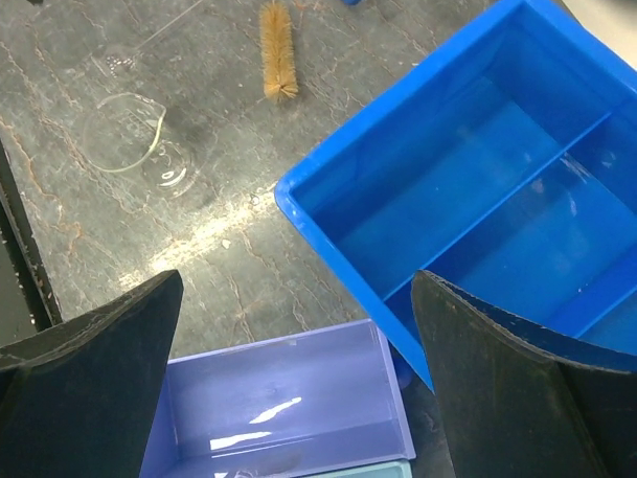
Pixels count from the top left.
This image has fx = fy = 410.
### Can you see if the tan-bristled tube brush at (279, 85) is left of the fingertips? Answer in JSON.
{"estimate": true}

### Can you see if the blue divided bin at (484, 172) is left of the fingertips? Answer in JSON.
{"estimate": false}

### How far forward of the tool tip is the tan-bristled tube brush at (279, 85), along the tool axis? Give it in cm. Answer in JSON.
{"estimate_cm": 20.8}

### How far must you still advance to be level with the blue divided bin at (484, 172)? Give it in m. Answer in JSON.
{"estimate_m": 0.146}

